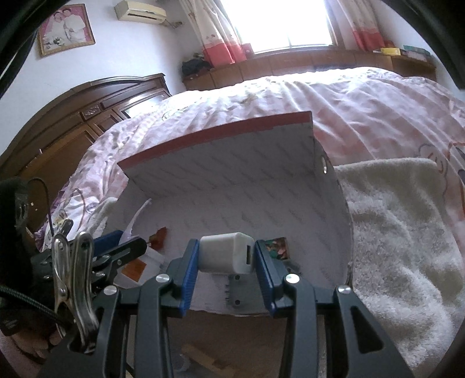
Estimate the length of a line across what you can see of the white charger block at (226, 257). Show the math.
Real span ≈ 2.5 cm
Edges: (226, 233), (226, 273)
Apparent span = 273 - 233 = 40 px
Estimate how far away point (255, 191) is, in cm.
22.2
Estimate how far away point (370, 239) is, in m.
0.128
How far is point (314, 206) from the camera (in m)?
0.176
